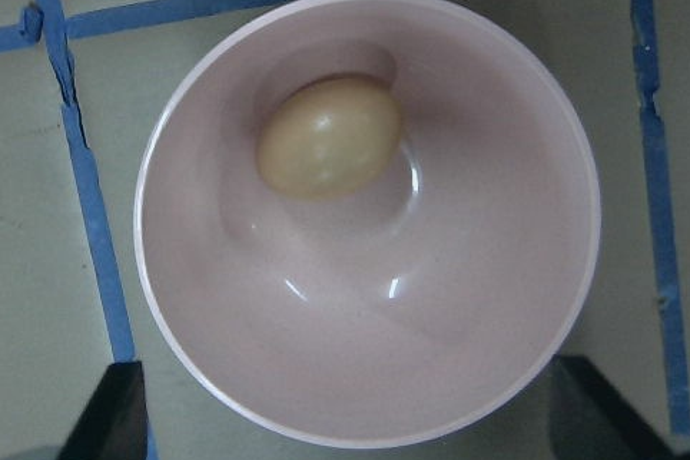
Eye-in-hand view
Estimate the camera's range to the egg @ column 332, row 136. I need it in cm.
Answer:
24.4 centimeters
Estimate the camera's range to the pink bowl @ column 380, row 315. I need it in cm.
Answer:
26.7 centimeters
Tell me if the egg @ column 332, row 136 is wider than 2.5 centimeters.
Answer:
yes
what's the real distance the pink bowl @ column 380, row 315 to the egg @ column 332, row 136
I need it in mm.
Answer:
78 millimeters
